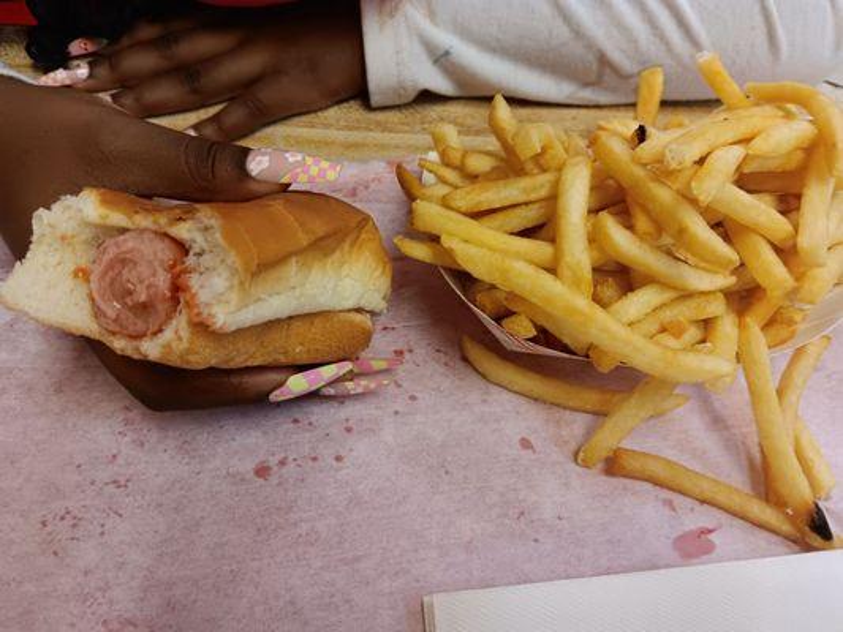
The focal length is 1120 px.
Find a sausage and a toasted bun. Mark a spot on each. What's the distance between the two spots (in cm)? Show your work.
Sausage: pixel (136, 282), depth ~ 31.2 cm
Toasted bun: pixel (263, 253), depth ~ 31.7 cm
Difference across the image ~ 3.6 cm
Depth difference = 31.7 - 31.2 = 0.5 cm
Total distance = sqrt(difference across the image**2 + depth difference**2) = sqrt(3.6**2 + 0.5**2) = 3.6 cm
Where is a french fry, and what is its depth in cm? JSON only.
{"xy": [584, 315], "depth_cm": 32.1}
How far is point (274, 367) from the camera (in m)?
0.351
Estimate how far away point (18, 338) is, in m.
0.389
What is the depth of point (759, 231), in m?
0.329
